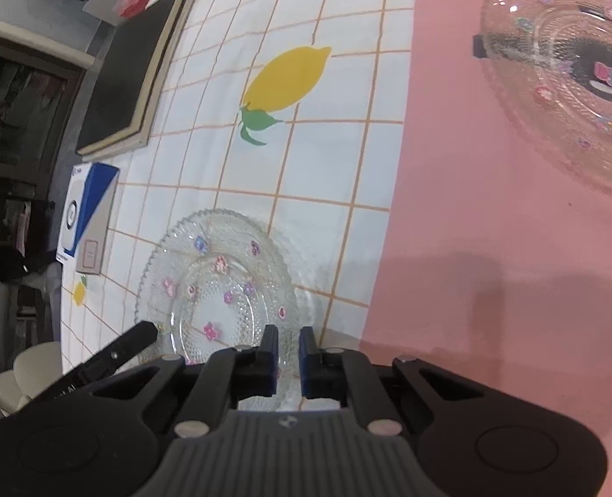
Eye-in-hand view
[request] i need the depth for point (x=141, y=228)
[1] 1.473m [2] 0.467m [3] 0.829m [4] 0.263m
[reply] [4] 0.263m
[request] Check if point (x=189, y=118) is closer to camera than point (x=96, y=32).
[1] Yes [2] No
[reply] [1] Yes
[request] How far is point (x=14, y=321) located from point (x=519, y=362)?
[1] 7.032m [2] 3.541m [3] 0.897m [4] 1.783m
[reply] [4] 1.783m
[request] how far away is point (x=14, y=321) from the camera in this shot
[1] 1.861m [2] 0.616m [3] 0.355m [4] 1.071m
[reply] [4] 1.071m
[request] Give the depth of point (x=513, y=204) relative to the camera.
[1] 0.083m [2] 0.128m
[reply] [2] 0.128m
[request] am i right that point (x=192, y=37) is further from camera than point (x=519, y=362)
[1] Yes [2] No
[reply] [1] Yes
